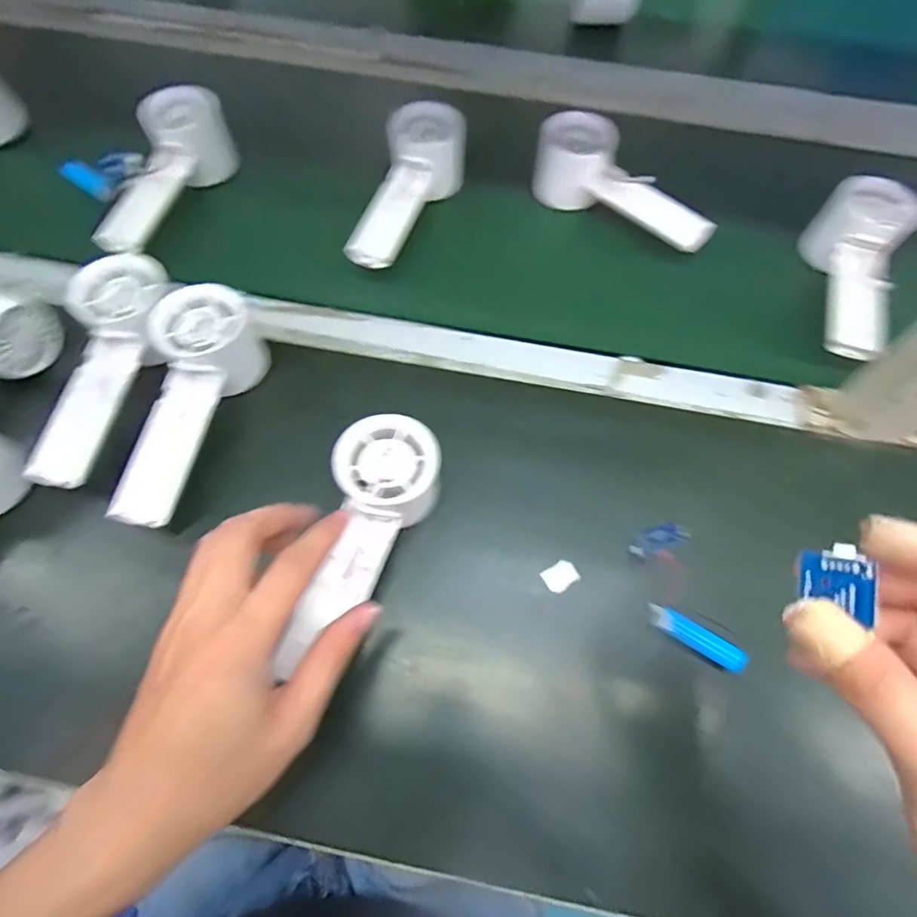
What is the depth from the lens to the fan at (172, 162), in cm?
42.4
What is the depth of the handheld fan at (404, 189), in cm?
43.8
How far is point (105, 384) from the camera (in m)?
0.327
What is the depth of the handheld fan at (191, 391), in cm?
34.4
